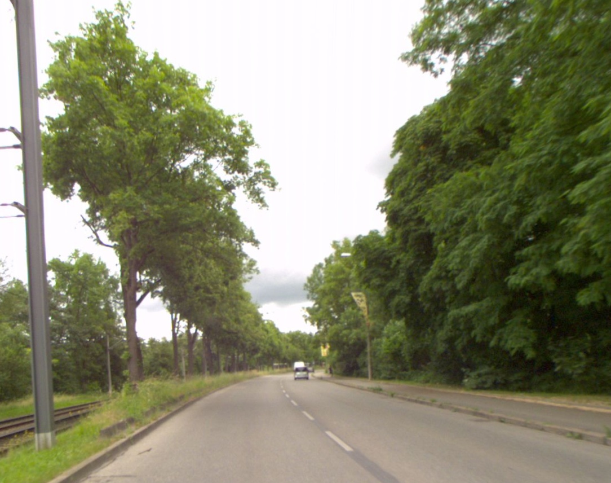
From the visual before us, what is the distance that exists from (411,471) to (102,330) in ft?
172

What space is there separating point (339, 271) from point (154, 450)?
154ft

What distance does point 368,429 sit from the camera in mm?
13617

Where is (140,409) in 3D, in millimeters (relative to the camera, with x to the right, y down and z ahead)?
(-4875, 4794, 14038)

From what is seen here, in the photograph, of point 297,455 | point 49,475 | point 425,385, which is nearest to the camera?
point 49,475

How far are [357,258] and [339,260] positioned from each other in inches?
1142

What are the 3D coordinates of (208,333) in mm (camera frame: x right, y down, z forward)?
(-9741, 8883, 50257)

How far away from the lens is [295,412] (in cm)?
1935

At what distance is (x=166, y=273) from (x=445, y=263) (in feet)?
41.5

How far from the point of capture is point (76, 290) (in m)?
50.3

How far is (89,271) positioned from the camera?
51.7m

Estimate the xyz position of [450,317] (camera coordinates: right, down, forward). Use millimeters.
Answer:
(6704, 3616, 25020)

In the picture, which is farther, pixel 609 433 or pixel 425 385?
pixel 425 385

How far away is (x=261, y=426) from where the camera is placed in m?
15.1

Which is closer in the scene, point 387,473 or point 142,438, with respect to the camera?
point 387,473

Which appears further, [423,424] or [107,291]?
[107,291]

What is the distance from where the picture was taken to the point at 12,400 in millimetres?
33634

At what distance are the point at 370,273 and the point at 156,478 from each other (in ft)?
73.4

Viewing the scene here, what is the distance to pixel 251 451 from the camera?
9.84 meters

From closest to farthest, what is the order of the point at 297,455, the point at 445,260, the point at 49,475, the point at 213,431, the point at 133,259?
the point at 49,475 < the point at 297,455 < the point at 213,431 < the point at 133,259 < the point at 445,260

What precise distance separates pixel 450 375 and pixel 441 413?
14.5m

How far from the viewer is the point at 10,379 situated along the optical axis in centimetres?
3384

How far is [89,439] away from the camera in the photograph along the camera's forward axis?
10.4 m
